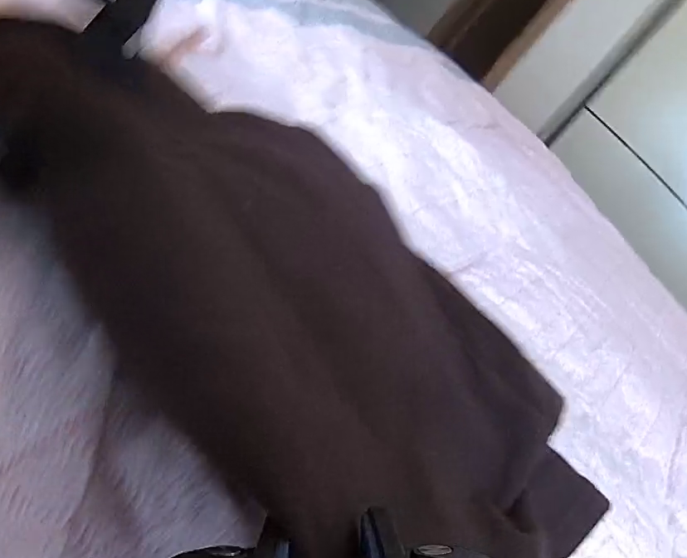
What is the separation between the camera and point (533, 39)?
239.4cm

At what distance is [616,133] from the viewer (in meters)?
2.258

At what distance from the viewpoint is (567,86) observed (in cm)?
233.8

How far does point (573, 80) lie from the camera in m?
2.323

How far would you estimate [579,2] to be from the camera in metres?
2.271

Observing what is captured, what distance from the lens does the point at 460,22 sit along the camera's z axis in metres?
3.526

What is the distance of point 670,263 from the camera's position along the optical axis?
216.2 centimetres

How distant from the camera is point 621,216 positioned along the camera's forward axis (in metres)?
2.268
